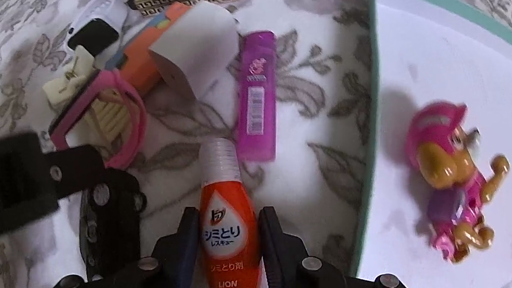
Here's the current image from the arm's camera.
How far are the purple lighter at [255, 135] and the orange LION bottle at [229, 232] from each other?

4.8 cm.

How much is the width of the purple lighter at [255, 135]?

1.8 cm.

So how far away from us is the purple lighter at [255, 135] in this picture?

12.5 cm.

